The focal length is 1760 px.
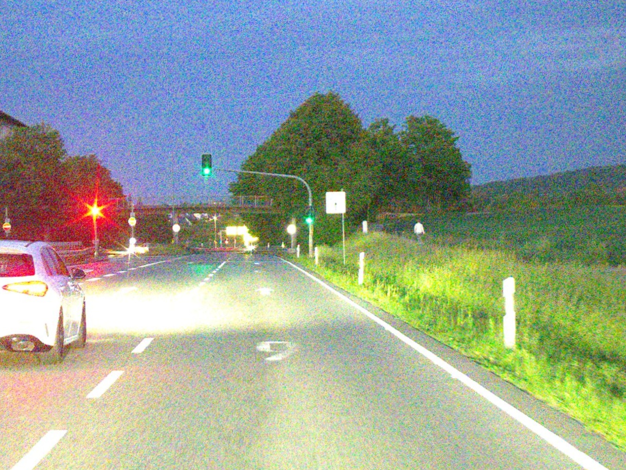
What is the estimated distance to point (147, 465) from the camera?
11.6 metres

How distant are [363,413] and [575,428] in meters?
1.87

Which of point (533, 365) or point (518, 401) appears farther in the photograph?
point (533, 365)

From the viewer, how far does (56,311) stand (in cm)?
1870

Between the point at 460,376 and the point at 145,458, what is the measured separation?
298 inches

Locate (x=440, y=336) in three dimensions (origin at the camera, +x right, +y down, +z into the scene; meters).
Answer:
(1.89, 1.50, 26.26)

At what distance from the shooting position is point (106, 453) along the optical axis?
12.2 m

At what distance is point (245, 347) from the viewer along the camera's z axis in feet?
76.4

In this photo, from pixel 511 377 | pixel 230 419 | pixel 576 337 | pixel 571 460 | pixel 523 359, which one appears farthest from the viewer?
pixel 576 337

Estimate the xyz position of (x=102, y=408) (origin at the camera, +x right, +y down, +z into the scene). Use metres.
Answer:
(-1.84, 1.51, 15.33)

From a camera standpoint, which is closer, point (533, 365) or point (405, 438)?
point (405, 438)

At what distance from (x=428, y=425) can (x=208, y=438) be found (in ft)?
6.44

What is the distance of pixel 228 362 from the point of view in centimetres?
2090

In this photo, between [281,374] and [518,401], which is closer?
[518,401]

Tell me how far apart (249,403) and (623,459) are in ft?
15.4

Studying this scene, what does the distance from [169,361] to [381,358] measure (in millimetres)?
2640

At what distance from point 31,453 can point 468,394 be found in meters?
5.85

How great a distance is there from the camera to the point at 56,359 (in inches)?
741

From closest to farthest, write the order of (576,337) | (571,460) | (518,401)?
(571,460) → (518,401) → (576,337)

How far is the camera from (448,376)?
19035 millimetres

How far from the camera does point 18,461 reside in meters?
11.7

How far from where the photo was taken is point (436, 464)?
11.7 m

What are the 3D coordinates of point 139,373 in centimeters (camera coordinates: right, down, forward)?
(-190, 150, 1919)
